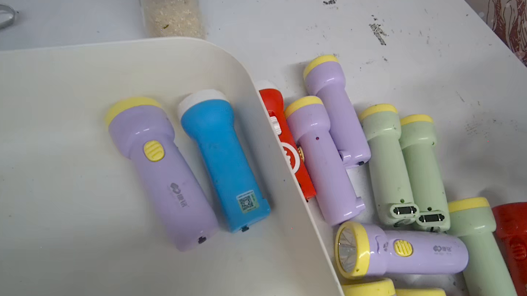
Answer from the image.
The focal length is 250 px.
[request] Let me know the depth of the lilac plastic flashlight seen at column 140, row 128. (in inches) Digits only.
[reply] 7.6
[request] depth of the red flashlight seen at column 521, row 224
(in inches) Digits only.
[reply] 10.2
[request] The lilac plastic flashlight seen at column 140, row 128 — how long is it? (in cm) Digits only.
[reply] 12.3
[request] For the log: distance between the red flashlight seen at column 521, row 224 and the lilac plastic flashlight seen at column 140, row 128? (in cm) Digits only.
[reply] 37.5
